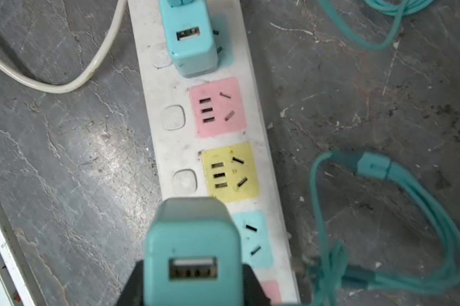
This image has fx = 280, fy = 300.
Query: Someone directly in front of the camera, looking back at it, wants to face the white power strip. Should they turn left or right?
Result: Right
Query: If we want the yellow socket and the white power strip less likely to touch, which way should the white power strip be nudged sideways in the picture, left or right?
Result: Left
